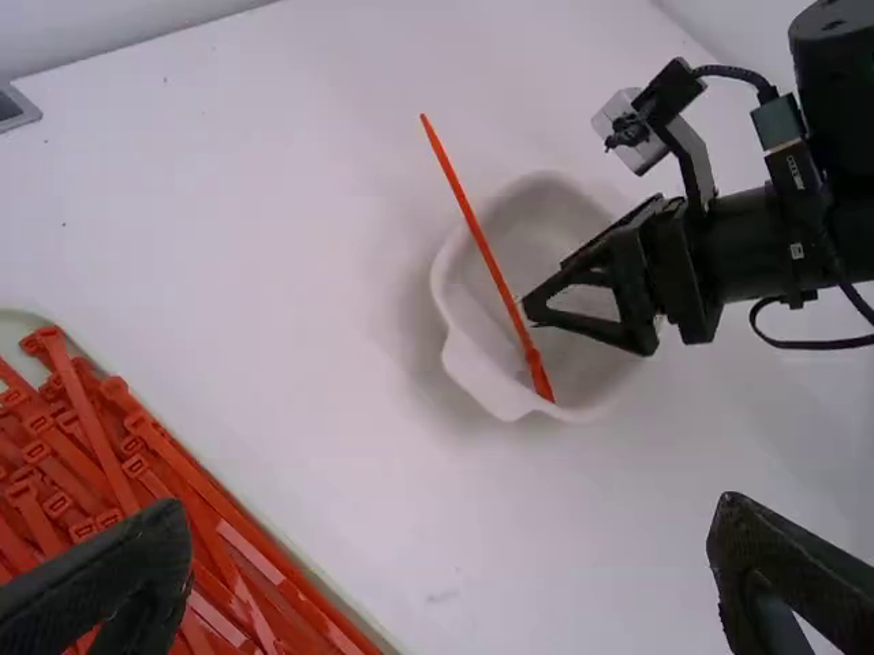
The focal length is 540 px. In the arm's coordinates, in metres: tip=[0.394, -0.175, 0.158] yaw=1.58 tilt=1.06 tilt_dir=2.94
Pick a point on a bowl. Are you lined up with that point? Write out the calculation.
Bowl: pixel (471, 375)
Going straight down, the gripper lands at: (312, 612)
Offset right in the picture ≈ 0.067 m
Offset up in the picture ≈ 0.115 m
Picture right, in the arm's axes = (cos(yaw), sin(yaw)) = (cos(1.58), sin(1.58)) = (-0.009, 1.000)
Picture up, in the arm's axes = (-sin(yaw), cos(yaw)) = (-1.000, -0.009)
Move = offset right × picture right + offset up × picture up = 0.067 × (-0.009, 1.000) + 0.115 × (-1.000, -0.009) = (-0.116, 0.066) m
Target = tip + move = (0.394, -0.175) + (-0.116, 0.066) = (0.278, -0.109) m
Length of the move = √((-0.116)² + 0.066²) = 0.133 m
Lined up (within 0.02 m)? 0.133 ≥ 0.02, so no
